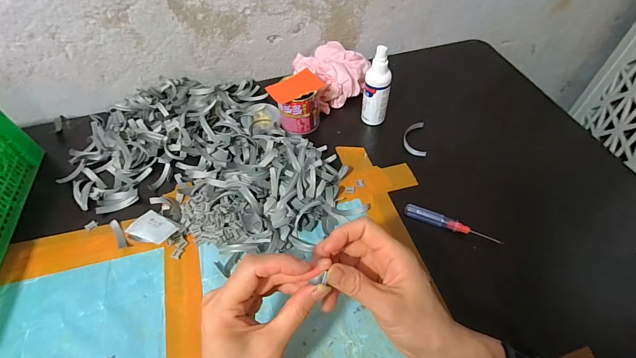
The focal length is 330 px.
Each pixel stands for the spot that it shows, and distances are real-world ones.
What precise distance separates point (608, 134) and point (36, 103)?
3.703ft

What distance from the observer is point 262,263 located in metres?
0.233

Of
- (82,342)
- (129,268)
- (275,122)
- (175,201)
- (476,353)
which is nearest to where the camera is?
(476,353)

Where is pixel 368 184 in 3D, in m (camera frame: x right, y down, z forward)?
(0.072, 0.008, 0.471)

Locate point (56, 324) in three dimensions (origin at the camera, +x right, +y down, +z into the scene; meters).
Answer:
(-0.289, 0.161, 0.361)

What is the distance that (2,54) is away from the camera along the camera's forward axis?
0.481m

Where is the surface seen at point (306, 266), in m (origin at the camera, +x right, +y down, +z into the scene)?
(-0.009, 0.066, 0.245)

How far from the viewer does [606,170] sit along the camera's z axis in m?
0.482

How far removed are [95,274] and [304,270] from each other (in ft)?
1.002

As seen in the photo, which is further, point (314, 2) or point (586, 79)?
point (586, 79)

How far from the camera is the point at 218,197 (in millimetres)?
440

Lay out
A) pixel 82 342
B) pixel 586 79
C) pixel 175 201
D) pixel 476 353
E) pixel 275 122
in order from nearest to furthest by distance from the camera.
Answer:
pixel 476 353
pixel 82 342
pixel 175 201
pixel 275 122
pixel 586 79

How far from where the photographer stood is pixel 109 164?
498mm

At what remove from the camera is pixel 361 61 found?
57.3cm

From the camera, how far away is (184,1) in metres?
0.497

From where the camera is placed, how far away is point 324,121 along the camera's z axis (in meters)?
0.567

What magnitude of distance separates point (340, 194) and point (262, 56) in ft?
1.025

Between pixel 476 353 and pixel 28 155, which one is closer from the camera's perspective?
pixel 476 353

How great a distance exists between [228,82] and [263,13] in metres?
0.141

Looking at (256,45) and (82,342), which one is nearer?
(82,342)

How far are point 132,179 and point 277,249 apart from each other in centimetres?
25.8

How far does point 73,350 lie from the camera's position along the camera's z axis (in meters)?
0.347

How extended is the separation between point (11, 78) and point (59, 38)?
0.111 m
